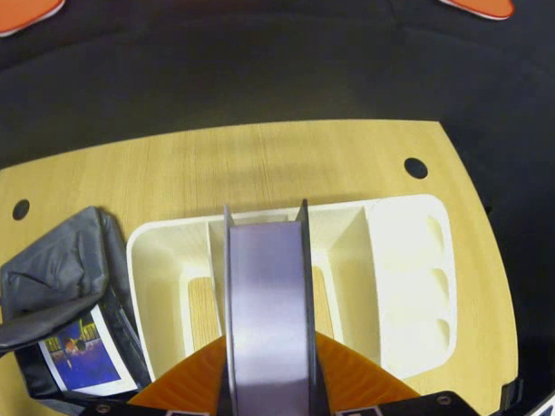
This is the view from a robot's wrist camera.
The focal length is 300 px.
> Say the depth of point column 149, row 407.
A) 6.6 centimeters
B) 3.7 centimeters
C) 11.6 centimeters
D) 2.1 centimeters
A
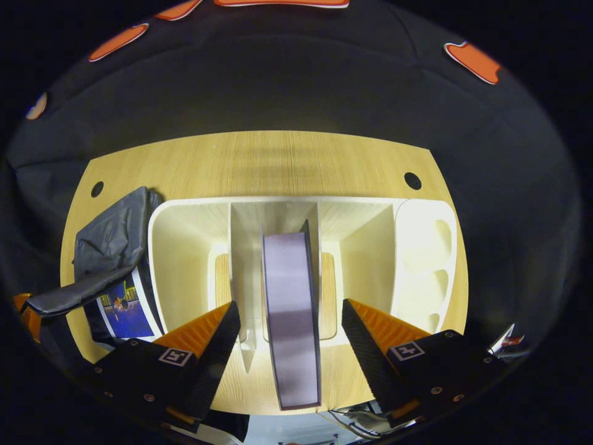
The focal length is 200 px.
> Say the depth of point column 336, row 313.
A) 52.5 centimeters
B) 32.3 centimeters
B
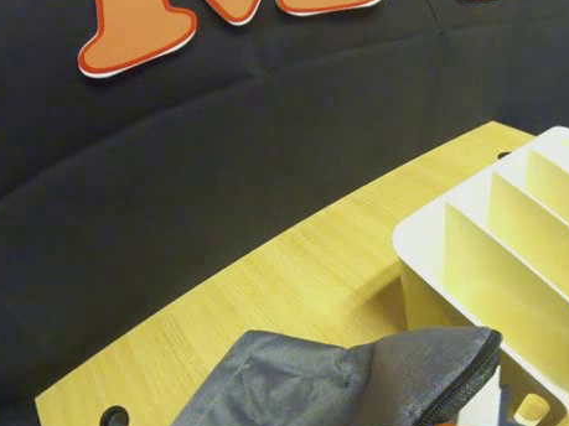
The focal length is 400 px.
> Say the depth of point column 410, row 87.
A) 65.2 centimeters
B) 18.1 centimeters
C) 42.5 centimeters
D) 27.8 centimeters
A
